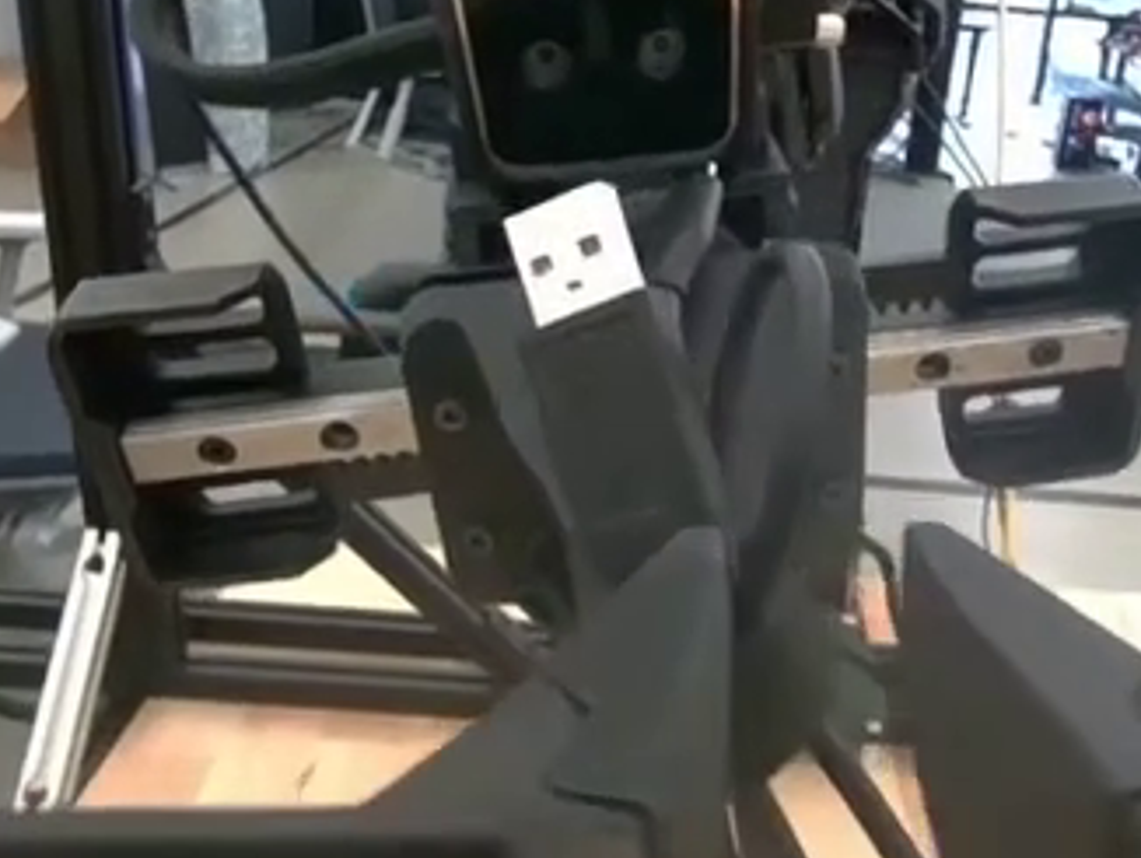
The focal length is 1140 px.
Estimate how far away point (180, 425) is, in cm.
18.5
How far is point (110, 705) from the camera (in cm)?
61.0
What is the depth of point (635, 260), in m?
0.159
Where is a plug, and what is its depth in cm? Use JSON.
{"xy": [568, 236], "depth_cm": 16.0}
